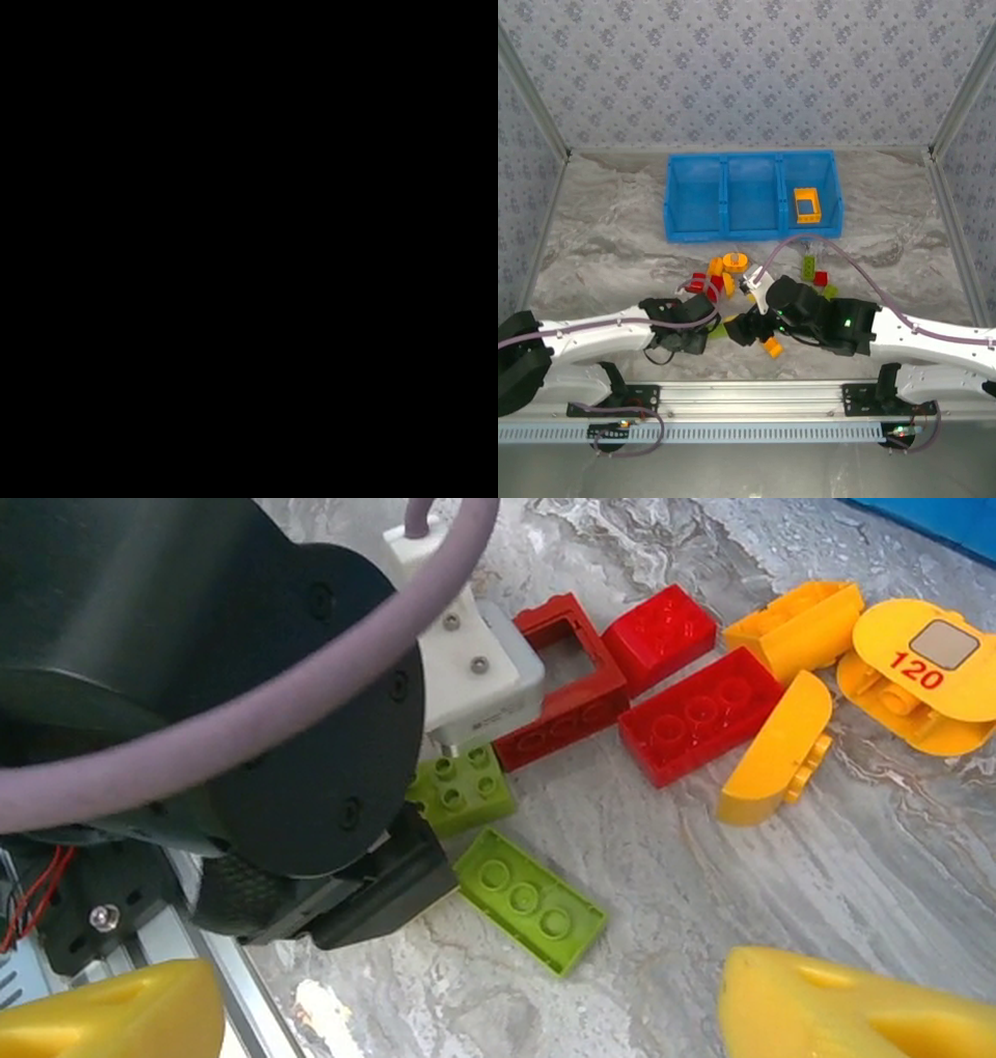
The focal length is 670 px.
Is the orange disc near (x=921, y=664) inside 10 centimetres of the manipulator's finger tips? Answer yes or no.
no
